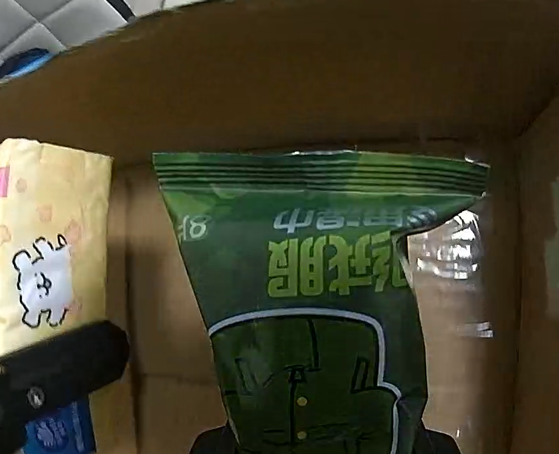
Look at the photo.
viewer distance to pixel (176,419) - 20cm
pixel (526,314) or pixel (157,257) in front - pixel (526,314)
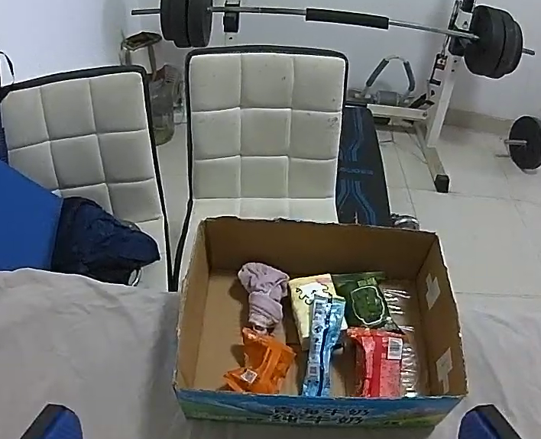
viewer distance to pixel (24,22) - 107cm
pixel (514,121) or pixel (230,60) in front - pixel (230,60)
